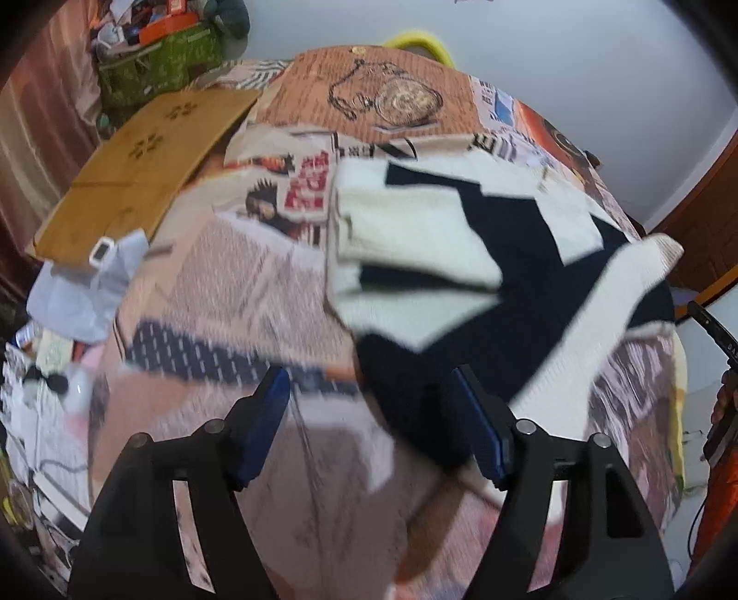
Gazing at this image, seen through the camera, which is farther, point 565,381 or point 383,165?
point 383,165

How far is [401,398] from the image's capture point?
0.518 feet

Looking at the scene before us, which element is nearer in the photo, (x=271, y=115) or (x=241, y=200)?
(x=241, y=200)

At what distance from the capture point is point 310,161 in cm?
34.7

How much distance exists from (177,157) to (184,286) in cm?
33.1

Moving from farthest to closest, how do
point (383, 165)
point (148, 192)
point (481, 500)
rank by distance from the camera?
point (148, 192)
point (383, 165)
point (481, 500)

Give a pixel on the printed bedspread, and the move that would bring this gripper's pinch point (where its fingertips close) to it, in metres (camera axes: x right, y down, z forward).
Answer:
[240,286], offset (-0.101, -0.044, 0.075)

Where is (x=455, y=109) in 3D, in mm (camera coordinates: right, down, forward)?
(164, -361, 438)

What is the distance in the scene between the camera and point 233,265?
0.211 metres

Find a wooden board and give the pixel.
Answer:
(138, 157)

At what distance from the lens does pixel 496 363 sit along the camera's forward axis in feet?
0.508

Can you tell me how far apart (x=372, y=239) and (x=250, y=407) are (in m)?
0.148

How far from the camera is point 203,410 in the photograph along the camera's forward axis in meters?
0.161

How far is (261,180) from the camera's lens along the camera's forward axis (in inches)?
11.12

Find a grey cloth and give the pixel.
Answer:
(87, 286)

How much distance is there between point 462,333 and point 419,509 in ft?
0.359

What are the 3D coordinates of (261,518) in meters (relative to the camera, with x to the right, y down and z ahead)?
(-0.061, 0.124, 0.116)

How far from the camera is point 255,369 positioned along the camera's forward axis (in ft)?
0.604

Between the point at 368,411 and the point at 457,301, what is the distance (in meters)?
0.105

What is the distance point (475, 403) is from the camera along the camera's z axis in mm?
89
